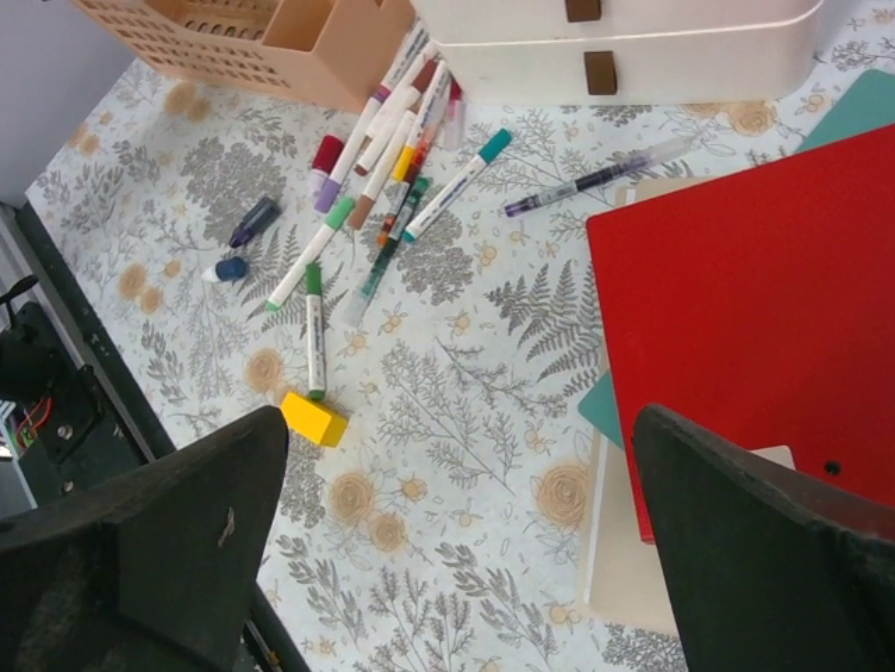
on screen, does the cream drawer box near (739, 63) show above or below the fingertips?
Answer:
Above
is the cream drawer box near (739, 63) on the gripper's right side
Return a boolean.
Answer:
True
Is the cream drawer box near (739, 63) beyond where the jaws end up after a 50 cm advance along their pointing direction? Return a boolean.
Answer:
False
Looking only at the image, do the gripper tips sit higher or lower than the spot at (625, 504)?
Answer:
Higher
